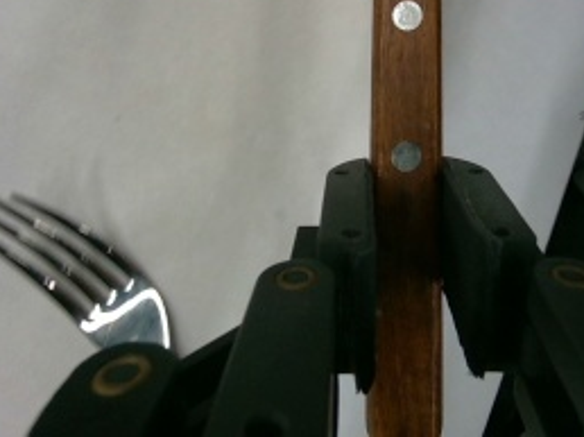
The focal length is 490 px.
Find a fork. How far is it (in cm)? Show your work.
Position in the image: (89, 268)
Endpoints: (55, 297), (102, 240)
Size in pixels = √((102 - 55)² + (297 - 240)²) = 74 px
Real size ≈ 2.2 cm
Depth = focal length × real size / size in pixels = 490 × 2.2 / 74 = 14.6 cm
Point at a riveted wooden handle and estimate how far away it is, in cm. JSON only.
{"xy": [406, 121], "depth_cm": 8.6}
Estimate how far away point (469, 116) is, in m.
0.163
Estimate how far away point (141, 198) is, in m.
0.150
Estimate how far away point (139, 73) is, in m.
0.149
